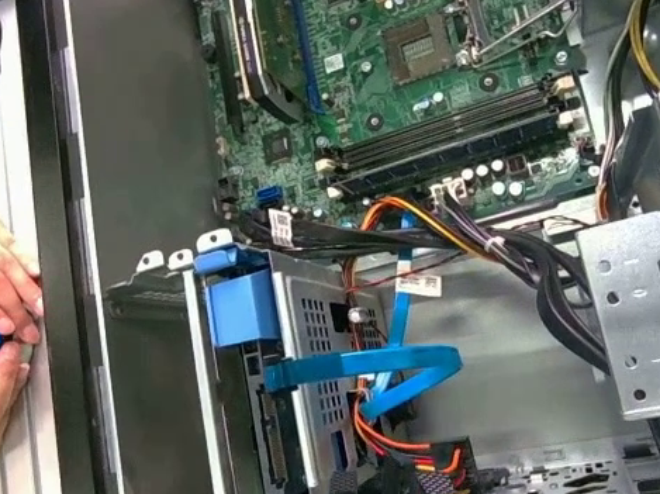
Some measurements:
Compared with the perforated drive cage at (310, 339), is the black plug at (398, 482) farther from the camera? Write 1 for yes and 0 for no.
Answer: 0
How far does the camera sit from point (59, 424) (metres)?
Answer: 0.234
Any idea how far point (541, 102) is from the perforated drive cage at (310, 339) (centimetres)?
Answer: 19.7
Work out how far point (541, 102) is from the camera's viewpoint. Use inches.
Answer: 12.8
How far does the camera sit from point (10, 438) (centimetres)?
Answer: 48.5
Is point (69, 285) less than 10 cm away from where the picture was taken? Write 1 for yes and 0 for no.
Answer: 0
